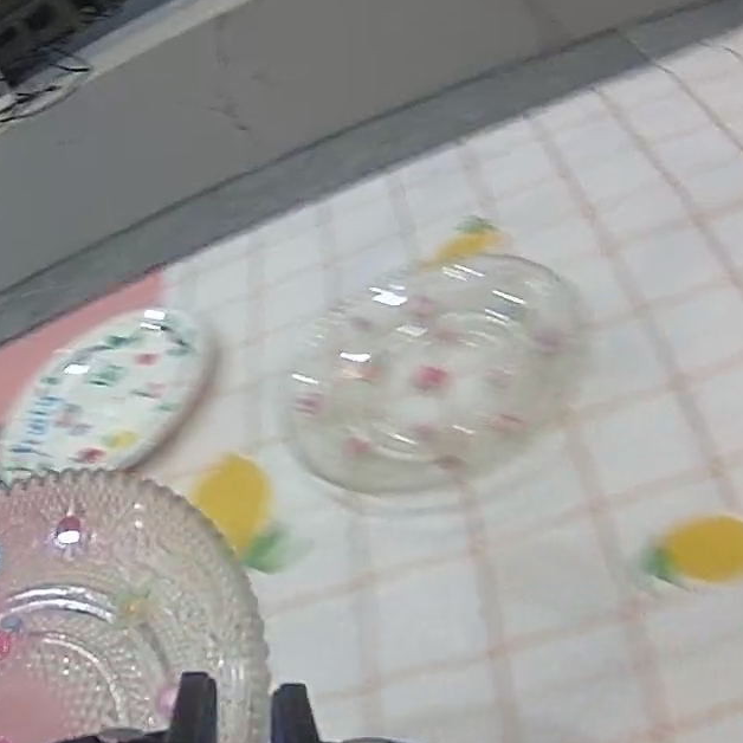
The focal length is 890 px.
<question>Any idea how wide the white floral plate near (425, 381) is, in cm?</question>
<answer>Just about 14.8 cm.</answer>
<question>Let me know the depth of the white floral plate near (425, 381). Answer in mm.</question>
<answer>396 mm.</answer>
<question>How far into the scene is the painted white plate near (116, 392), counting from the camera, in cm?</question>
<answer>Roughly 50.8 cm.</answer>
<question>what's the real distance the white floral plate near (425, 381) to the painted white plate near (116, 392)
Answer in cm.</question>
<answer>My estimate is 19.2 cm.</answer>
